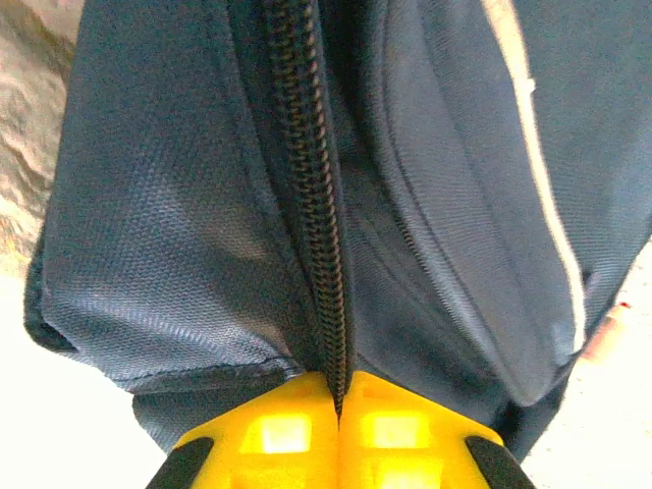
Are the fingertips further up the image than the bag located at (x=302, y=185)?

no

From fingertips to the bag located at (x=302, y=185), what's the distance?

approximately 49 millimeters

